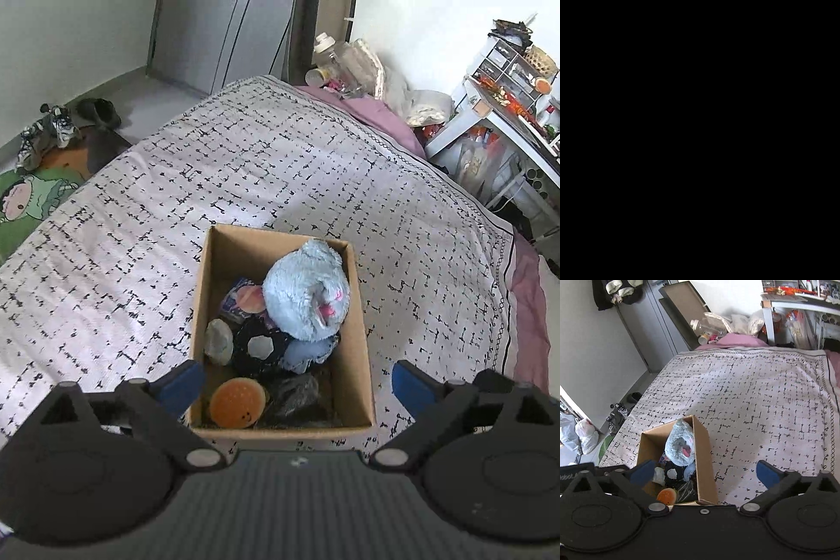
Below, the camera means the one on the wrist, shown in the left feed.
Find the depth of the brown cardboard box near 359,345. 0.285 meters
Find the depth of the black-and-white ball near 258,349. 0.315 meters
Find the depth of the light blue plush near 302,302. 0.288 meters
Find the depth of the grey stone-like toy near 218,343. 0.310 meters
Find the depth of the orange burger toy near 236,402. 0.284 meters
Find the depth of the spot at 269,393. 0.302 meters
